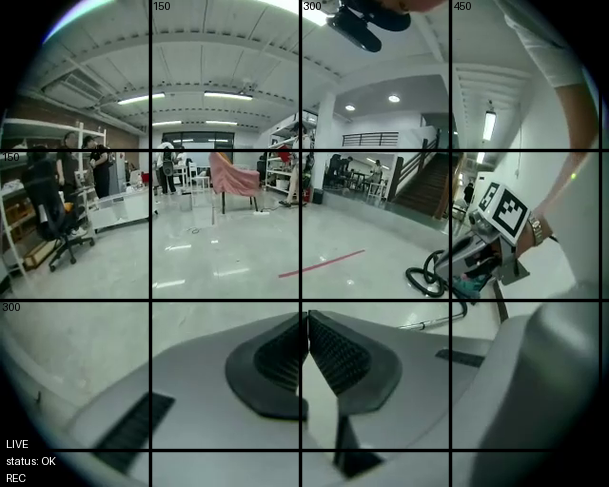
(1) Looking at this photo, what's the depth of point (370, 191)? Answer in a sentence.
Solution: Along the camera's viewing axis, point (370, 191) is 14.0 feet out.
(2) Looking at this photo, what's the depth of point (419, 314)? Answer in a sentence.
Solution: In this image, the depth of point (419, 314) is roughly 2.2 feet.
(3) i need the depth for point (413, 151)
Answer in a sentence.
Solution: The distance from the camera to point (413, 151) is 11.4 feet.
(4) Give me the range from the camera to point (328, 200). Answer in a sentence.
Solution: In camera coordinates, point (328, 200) has a depth of 10.3 feet.
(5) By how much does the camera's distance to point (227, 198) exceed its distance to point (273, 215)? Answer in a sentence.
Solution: Relative to point (273, 215), point (227, 198) is further back by 2.8 feet.
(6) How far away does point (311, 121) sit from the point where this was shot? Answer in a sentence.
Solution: Seen from the camera, point (311, 121) lies at a depth of 8.9 feet.
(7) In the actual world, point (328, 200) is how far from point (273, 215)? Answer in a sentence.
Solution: The distance of point (328, 200) from point (273, 215) is about 5.2 feet.
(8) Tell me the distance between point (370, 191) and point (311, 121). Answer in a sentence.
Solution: Taking depth into account, point (370, 191) and point (311, 121) are 9.0 feet apart.
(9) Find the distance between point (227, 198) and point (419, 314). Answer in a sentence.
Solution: Point (227, 198) and point (419, 314) sit about 11.7 feet from each other.
